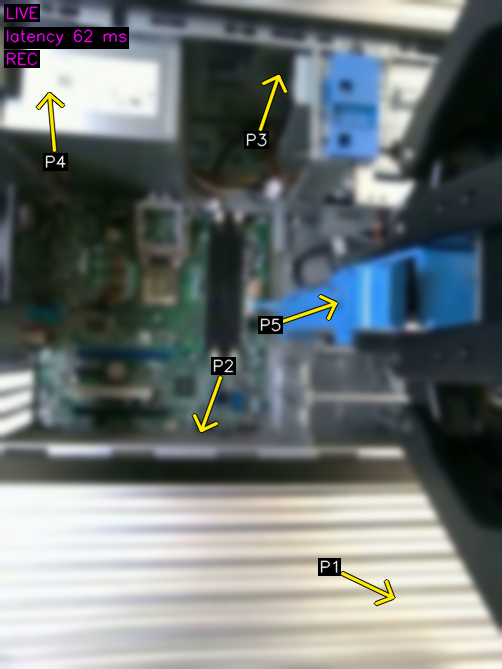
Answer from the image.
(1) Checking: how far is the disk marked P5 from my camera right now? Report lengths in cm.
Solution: ~16.2 cm
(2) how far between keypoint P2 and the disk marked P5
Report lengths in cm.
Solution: ~32.0 cm
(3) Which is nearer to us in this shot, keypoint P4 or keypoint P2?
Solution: Keypoint P4
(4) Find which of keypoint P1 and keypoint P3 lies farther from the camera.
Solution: Keypoint P1
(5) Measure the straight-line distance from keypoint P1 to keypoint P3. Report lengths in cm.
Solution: ~57.6 cm
